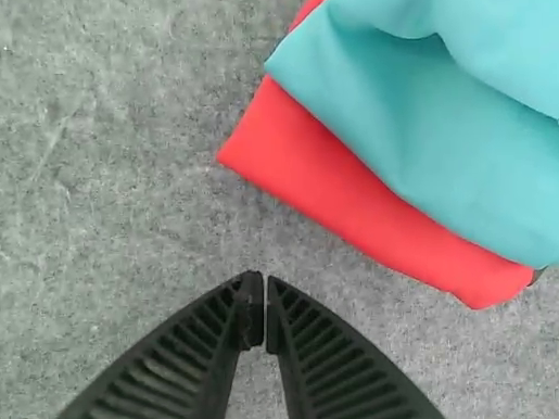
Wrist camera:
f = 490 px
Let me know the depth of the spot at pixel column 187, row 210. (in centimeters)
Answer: About 24.3 centimeters.
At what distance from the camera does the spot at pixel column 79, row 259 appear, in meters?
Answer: About 0.236 meters.
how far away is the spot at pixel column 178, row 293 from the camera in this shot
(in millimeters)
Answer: About 245 millimeters.
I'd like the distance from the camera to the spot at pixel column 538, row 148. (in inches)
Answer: About 7.0 inches.
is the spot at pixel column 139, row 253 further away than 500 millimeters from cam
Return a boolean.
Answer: False
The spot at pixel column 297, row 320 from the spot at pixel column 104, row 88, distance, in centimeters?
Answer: About 16.7 centimeters.
